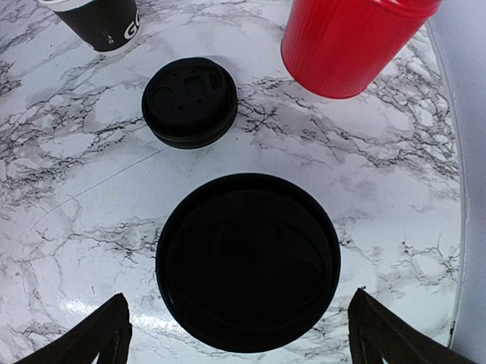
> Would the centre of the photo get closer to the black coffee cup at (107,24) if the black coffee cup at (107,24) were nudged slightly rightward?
yes
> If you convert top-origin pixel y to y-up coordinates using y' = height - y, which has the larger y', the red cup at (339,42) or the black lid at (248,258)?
the red cup
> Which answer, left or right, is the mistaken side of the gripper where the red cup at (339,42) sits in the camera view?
left
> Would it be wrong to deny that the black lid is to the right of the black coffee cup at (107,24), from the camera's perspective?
yes
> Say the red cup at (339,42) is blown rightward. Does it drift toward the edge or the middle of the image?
the edge
